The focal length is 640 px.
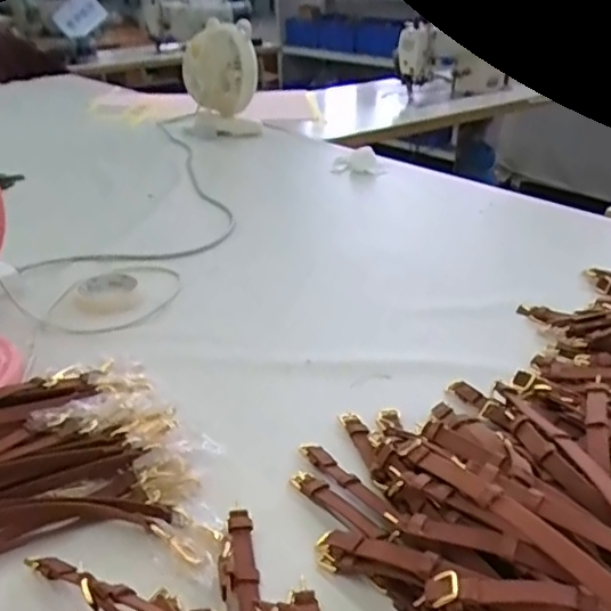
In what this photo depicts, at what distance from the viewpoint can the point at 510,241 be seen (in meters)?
1.166

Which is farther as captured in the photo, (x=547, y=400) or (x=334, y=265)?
(x=334, y=265)

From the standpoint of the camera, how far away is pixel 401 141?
6.459ft

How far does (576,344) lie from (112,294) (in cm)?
59.9

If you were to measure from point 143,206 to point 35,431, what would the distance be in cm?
71.0

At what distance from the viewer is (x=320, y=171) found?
4.343 ft

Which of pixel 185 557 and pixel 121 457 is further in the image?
pixel 121 457

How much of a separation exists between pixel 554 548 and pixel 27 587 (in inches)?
14.82

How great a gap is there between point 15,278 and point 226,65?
0.864 m

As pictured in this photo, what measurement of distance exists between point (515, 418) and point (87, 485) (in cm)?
39.2

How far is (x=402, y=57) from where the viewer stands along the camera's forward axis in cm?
177.2

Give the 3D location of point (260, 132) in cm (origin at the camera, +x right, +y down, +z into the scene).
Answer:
(-10.7, -41.0, 151.4)

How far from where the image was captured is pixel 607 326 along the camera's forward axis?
0.730m

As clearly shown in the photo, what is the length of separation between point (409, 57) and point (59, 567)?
5.362 feet

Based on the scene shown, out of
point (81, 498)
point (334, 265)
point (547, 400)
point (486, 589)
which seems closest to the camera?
point (486, 589)

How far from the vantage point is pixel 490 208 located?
1170mm

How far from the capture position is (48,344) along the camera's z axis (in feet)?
2.476

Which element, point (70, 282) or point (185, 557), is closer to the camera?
point (185, 557)

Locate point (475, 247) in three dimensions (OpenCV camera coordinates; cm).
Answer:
(31.7, -10.7, 118.6)

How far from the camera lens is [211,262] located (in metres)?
0.978

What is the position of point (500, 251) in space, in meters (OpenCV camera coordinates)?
(0.359, -0.100, 1.173)

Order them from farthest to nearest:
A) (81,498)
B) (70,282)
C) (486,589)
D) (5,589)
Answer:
(70,282) > (81,498) > (5,589) > (486,589)

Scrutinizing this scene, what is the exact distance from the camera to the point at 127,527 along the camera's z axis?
52.7 centimetres
